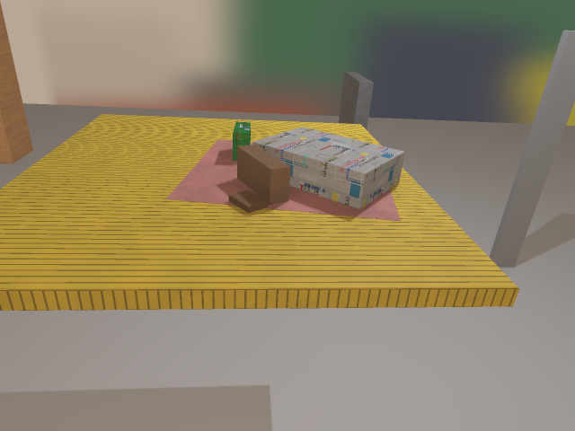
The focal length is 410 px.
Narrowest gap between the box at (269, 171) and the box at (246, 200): 0.7cm
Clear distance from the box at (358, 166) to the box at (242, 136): 4.8cm
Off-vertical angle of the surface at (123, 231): 90°
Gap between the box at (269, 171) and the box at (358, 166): 0.5cm
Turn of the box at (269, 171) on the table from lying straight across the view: 60°
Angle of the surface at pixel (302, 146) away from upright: 90°
